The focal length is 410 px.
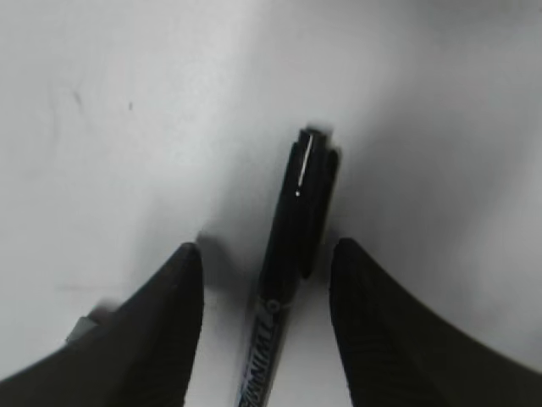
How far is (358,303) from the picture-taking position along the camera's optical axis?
0.095 metres

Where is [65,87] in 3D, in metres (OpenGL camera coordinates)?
(-0.053, 0.026, -0.108)

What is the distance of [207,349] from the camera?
0.425 feet

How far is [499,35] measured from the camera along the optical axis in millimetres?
98

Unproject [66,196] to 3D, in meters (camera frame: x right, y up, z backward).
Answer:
(-0.058, -0.002, -0.117)

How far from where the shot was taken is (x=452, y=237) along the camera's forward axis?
11.5 centimetres

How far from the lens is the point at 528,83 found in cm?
10.1

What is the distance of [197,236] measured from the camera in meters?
0.119

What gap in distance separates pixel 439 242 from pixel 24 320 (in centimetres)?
12.7

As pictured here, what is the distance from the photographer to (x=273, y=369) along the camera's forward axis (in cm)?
12.6

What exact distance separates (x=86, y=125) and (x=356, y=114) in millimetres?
70

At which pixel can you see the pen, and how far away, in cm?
(298, 220), 11.0 cm

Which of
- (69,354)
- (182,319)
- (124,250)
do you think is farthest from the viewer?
(124,250)

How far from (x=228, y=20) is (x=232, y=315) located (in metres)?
0.083

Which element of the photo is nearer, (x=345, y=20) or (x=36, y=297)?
(x=345, y=20)

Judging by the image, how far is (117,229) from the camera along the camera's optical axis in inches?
4.69

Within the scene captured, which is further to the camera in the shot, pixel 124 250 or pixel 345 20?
pixel 124 250

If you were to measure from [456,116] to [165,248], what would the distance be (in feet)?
0.285
